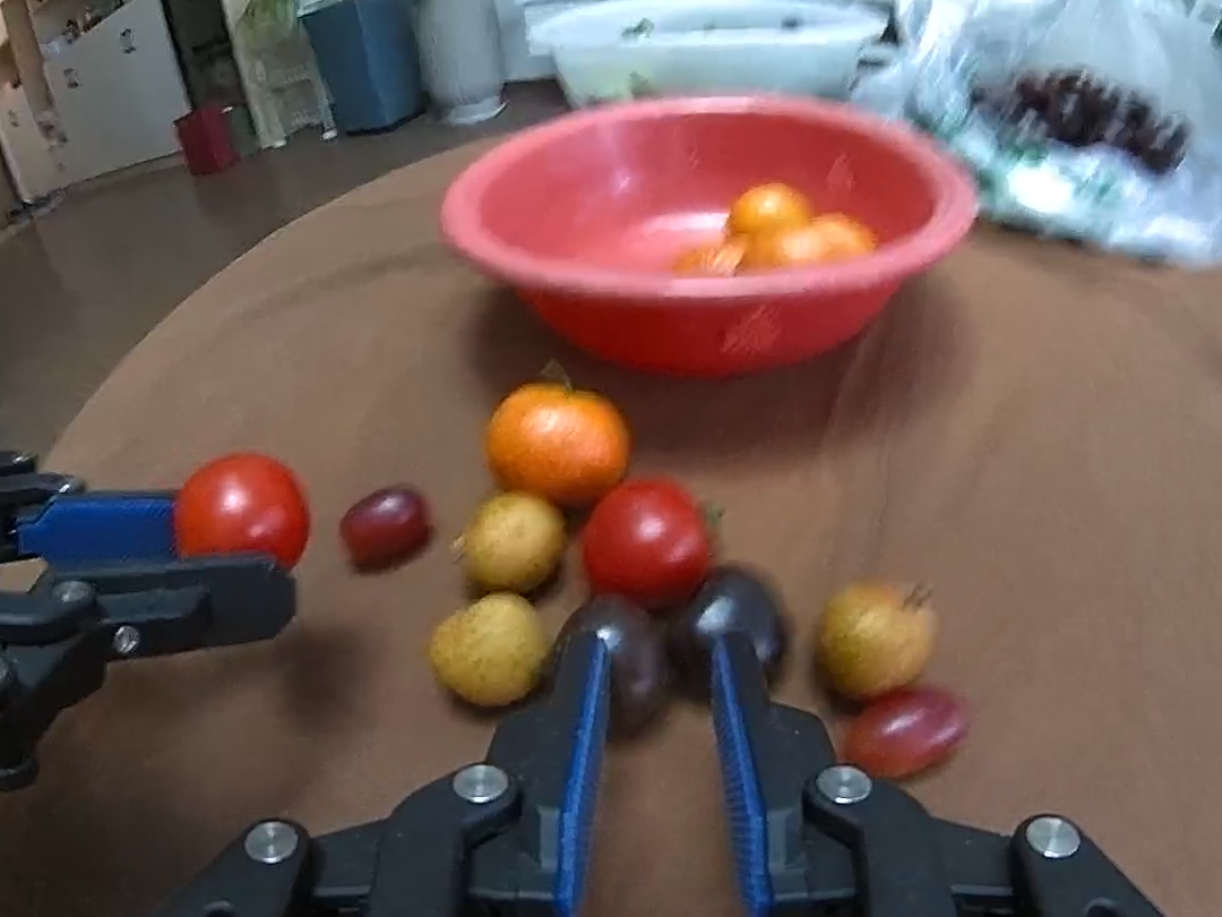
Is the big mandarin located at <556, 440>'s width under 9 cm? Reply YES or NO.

YES.

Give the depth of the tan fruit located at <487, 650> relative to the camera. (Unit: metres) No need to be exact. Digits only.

0.15

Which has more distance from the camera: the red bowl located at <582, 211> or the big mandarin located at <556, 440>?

red bowl

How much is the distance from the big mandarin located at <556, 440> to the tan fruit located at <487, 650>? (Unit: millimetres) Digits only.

60

